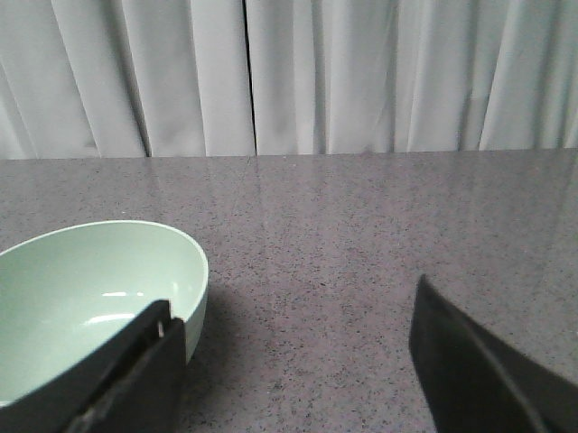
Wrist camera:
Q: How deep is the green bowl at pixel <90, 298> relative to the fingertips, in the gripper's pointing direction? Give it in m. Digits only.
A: 0.268
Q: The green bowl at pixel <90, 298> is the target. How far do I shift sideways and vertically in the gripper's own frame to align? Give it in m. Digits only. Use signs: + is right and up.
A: (-0.191, -0.160)
